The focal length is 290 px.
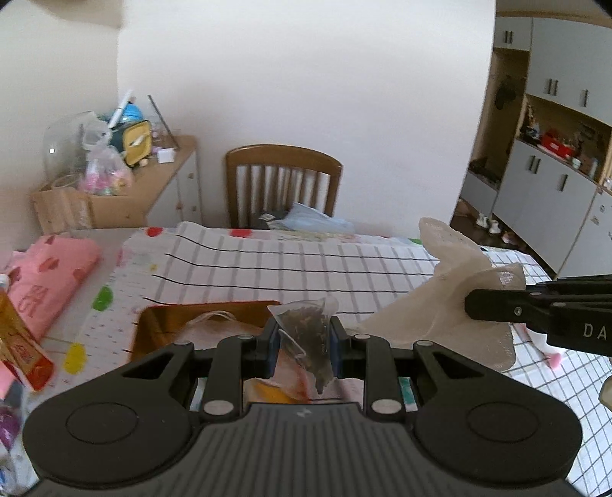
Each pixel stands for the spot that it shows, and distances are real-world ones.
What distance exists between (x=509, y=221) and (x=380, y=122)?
1.929m

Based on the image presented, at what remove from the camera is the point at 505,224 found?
2.266 m

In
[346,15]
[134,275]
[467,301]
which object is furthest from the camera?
[346,15]

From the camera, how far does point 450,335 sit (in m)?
0.160

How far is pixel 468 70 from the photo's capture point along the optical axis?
94.1cm

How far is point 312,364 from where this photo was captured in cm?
13.3

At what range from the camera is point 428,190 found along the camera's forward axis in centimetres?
129.8

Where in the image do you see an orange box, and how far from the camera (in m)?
(161,329), 0.327 m

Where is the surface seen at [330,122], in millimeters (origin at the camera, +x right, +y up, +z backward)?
(113, 537, -1071)

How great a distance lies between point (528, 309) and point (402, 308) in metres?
0.079

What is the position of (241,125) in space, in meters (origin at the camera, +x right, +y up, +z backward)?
(-0.242, 0.514, -1.035)

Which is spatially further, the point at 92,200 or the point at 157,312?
the point at 92,200

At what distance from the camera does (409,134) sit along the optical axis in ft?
3.687

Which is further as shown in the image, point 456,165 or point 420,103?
point 456,165

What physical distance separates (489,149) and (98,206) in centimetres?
335.3

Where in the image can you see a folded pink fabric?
(50, 279)

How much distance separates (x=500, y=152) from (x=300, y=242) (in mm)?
2915

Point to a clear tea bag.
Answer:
(306, 337)

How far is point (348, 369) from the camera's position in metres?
0.095

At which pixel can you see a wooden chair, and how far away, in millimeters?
(283, 184), 1149 millimeters

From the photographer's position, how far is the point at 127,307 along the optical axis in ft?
1.242
